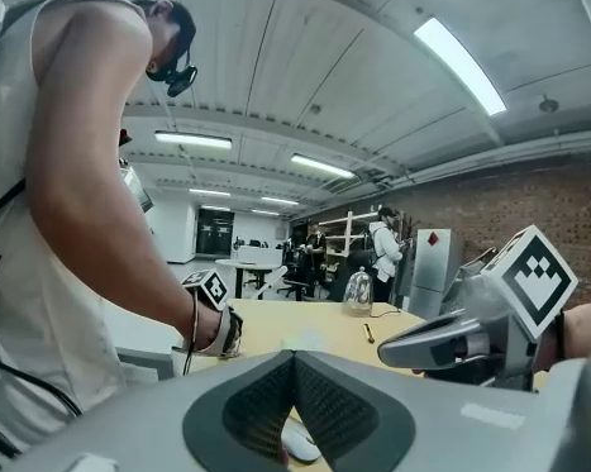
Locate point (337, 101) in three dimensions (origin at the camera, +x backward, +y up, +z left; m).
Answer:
(-2.159, 1.680, -0.517)

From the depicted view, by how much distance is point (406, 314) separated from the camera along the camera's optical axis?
0.92 metres

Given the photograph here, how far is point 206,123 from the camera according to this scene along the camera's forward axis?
7.892 ft

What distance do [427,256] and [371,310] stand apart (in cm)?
215.8

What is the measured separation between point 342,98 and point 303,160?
1182mm

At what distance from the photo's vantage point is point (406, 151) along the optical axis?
115.62 inches

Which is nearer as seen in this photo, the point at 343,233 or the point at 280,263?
the point at 280,263

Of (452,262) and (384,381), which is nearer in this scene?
(384,381)

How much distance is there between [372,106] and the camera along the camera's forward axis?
213.0 cm

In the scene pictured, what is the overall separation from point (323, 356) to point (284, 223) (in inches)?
237.68

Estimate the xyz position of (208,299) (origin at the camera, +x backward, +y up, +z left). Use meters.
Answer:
(-0.321, -0.115, 0.162)

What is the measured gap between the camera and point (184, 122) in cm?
234.4

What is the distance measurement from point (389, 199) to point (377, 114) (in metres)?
2.12

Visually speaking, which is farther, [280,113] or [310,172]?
[310,172]

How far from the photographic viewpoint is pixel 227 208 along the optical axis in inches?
214.12

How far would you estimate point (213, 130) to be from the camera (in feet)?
9.38

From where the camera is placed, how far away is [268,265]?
2.74 metres

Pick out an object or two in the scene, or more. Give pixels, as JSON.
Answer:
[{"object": "mouse", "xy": [301, 451]}]
